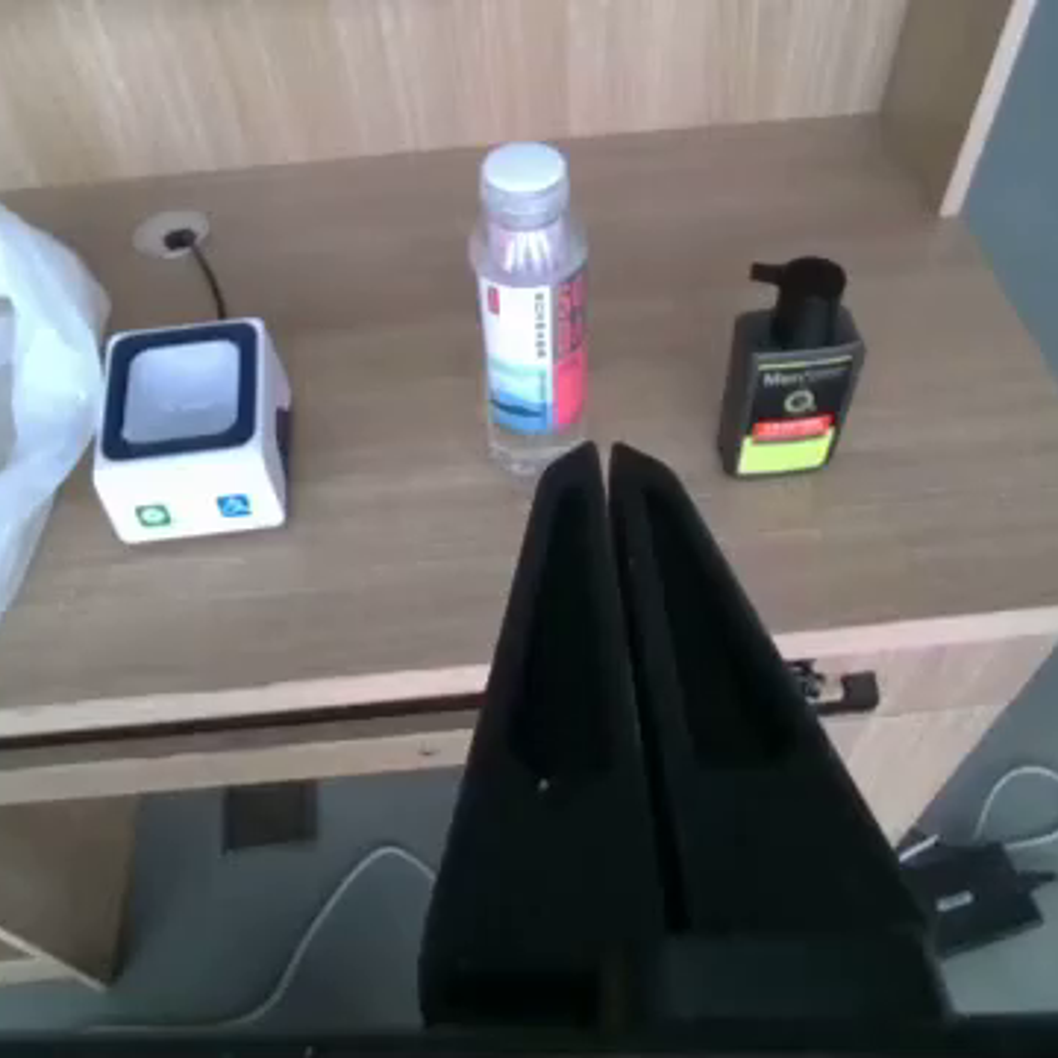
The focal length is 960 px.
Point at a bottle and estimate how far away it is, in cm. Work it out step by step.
Position in the image: (527, 239)
Opposite edges: (480, 310), (586, 310)
Apparent size = 586 - 480 = 106 px
Physical size ≈ 5.4 cm
Distance from the camera = focal length · physical size / apparent size = 960 · 5.4 / 106 = 48.9 cm
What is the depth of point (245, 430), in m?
0.54
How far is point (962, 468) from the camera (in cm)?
57.5
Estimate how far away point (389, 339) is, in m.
0.67
